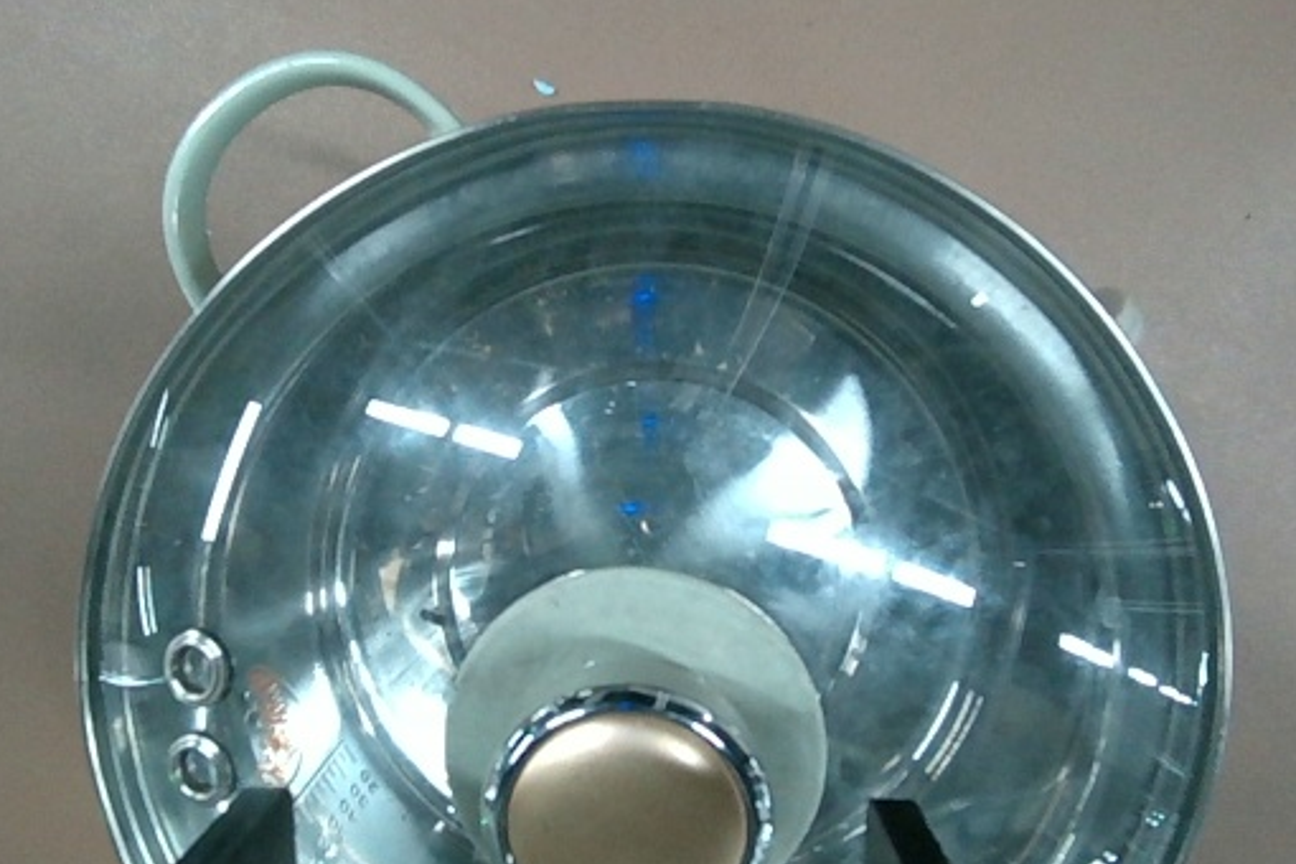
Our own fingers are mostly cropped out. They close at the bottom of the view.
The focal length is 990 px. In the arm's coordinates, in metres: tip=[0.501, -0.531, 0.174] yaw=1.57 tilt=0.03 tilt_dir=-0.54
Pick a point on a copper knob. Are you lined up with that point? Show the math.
Copper knob: pixel (631, 822)
Where the gripper would land: (581, 850)
Offset right in the picture: about 0.010 m
Offset up in the picture: about 0.012 m
Picture right, in the arm's axes = (cos(yaw), sin(yaw)) = (cos(1.57), sin(1.57)) = (0.001, 1.000)
Picture up, in the arm's axes = (-sin(yaw), cos(yaw)) = (-1.000, 0.001)
Move = offset right * picture right + offset up * picture up = 0.010 * (0.001, 1.000) + 0.012 * (-1.000, 0.001) = (-0.012, 0.010) m
New position = tip + move = (0.501, -0.531) + (-0.012, 0.010) = (0.489, -0.521) m
Distance to move = sqrt((-0.012)^2 + 0.010^2) = 0.016 m
Lined up (within 0.02 m)? 0.016 < 0.02, so yes
